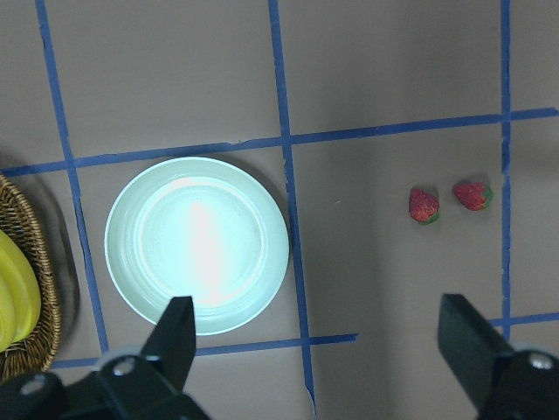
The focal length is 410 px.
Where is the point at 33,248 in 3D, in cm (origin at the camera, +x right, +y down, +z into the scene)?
(-27.5, 4.3, 44.3)

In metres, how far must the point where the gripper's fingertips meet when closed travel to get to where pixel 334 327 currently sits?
0.343

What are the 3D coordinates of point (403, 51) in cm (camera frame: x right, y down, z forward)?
(12.3, -16.5, 42.8)

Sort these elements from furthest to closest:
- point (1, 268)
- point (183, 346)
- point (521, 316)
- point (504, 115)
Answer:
point (521, 316) → point (504, 115) → point (1, 268) → point (183, 346)

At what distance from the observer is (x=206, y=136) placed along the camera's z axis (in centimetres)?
44.3

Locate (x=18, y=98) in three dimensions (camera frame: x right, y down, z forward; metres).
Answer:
(-0.286, -0.117, 0.435)

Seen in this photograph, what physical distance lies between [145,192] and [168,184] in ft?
0.084

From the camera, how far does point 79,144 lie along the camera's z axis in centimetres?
44.4

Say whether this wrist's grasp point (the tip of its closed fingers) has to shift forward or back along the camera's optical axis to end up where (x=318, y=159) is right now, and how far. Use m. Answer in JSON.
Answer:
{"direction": "forward", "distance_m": 0.289}

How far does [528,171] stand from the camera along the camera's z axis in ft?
1.484

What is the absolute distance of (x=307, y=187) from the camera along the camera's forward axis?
1.488 ft

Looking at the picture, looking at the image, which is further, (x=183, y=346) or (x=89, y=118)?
(x=89, y=118)

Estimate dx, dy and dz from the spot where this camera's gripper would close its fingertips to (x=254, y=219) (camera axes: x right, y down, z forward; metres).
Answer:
(-0.046, -0.027, 0.290)

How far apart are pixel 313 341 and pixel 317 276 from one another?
82 millimetres

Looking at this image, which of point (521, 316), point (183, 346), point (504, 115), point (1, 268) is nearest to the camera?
point (183, 346)

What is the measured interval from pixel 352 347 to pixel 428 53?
13.45 inches

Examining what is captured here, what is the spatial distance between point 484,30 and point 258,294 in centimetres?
37.1

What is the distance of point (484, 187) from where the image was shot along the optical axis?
16.99 inches

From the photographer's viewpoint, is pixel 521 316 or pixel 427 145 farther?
pixel 521 316

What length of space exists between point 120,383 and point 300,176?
1.209ft

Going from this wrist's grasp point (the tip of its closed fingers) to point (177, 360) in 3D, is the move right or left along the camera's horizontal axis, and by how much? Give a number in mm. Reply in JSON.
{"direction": "left", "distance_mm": 44}

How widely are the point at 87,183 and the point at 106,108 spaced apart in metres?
0.085

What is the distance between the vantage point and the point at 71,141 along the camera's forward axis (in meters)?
0.443

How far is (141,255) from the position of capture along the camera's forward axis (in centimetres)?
45.7

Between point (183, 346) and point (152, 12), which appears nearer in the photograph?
point (183, 346)

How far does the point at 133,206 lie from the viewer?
0.441 m

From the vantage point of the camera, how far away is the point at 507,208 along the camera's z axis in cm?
45.9
